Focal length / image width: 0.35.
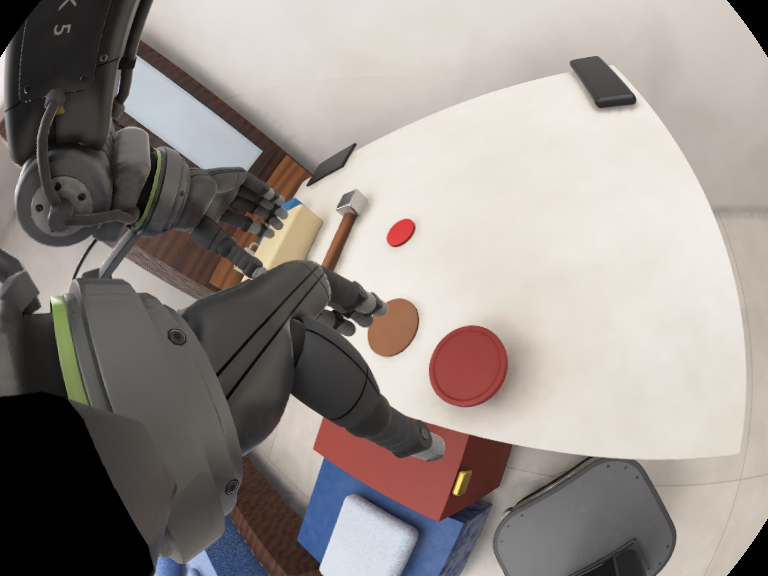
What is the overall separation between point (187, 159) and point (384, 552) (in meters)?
1.40

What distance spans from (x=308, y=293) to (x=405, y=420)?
0.06 meters

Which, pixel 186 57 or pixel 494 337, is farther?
pixel 186 57

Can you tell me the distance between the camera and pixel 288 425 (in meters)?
1.54

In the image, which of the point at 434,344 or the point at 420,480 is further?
the point at 420,480

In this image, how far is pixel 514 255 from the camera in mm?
314

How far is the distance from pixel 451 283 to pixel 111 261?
14.63 inches

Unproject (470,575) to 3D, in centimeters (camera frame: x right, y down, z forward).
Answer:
(31.7, 105.3, 54.3)

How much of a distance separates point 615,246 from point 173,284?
6.662 ft

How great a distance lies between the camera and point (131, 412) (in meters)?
0.02

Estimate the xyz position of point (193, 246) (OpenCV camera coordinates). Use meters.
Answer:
(-0.692, -0.151, 0.804)

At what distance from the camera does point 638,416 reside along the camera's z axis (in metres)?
0.14

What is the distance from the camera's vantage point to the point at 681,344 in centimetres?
13.8

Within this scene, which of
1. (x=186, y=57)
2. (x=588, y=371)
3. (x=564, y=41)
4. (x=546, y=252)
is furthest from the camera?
(x=186, y=57)

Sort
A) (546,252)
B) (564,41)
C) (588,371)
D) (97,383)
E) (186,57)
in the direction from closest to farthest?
(97,383)
(588,371)
(546,252)
(564,41)
(186,57)

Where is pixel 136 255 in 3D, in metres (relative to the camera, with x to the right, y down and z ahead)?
(-1.170, -0.154, 0.890)

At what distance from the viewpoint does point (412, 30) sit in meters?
0.53

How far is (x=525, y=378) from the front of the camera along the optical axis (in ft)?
0.78

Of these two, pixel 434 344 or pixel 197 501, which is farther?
pixel 434 344

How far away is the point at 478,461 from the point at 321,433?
0.45 meters

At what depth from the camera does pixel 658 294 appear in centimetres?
17.2

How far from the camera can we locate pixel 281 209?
0.28m

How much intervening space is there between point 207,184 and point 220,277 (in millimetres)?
858
